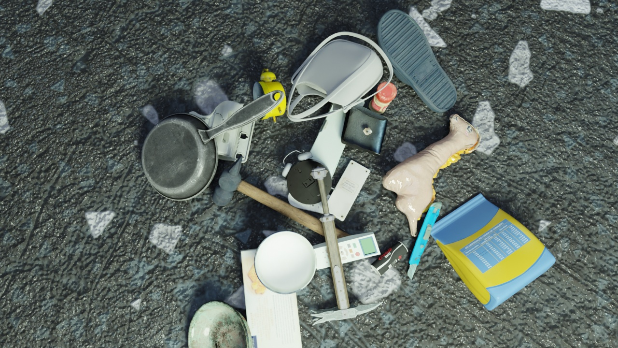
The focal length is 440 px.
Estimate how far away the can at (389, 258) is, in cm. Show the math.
Opposite edges: (374, 270), (405, 246)
Real size ≈ 8.3 cm
Size in pixels = sqrt((405 - 374)^2 + (270 - 246)^2) = 39 px
Distance from the camera = focal length * real size / size in pixels = 440 * 8.3 / 39 = 93.6 cm
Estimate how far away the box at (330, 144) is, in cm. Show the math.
Opposite edges: (341, 111), (320, 163)
Real size ≈ 12.5 cm
Size in pixels = sqrt((341 - 320)^2 + (163 - 111)^2) = 56 px
Distance from the camera = focal length * real size / size in pixels = 440 * 12.5 / 56 = 98.2 cm
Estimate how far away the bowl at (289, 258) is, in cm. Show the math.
Opposite edges: (285, 231), (285, 294)
Real size ≈ 12.2 cm
Size in pixels = 294 - 231 = 63 px
Distance from the camera = focal length * real size / size in pixels = 440 * 12.2 / 63 = 85.2 cm
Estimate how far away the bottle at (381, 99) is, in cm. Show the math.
Opposite edges: (391, 82), (376, 112)
Real size ≈ 7.3 cm
Size in pixels = sqrt((391 - 376)^2 + (112 - 82)^2) = 34 px
Distance from the camera = focal length * real size / size in pixels = 440 * 7.3 / 34 = 94.5 cm
